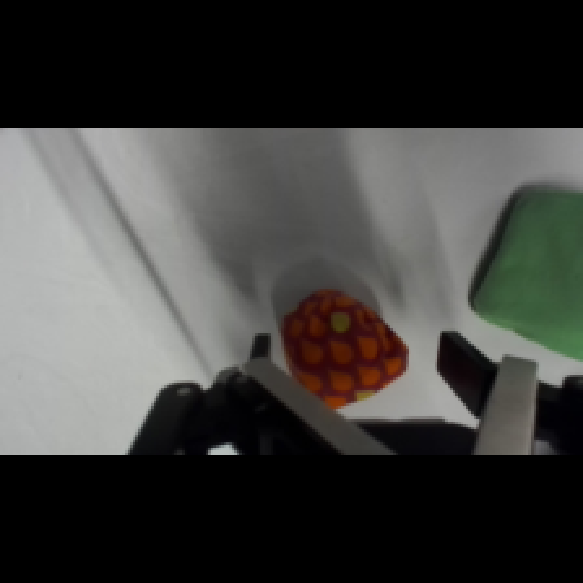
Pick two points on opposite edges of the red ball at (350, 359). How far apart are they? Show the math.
True size ≈ 6.0 cm
Opposite edges: (297, 307), (380, 389)
Size in pixels = √((380 - 297)² + (389 - 307)²) = 117 px
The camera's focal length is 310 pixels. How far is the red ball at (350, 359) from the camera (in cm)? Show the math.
Distance = focal length × true size / size in pixels = 310 × 6.0 / 117 = 15.9 cm
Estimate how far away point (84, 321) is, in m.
0.205
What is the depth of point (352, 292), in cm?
19.7
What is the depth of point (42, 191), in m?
0.182
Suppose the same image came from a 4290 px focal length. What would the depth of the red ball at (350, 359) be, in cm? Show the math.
Distance = focal length × true size / size in pixels = 4290 × 6.0 / 117 = 220.0 cm
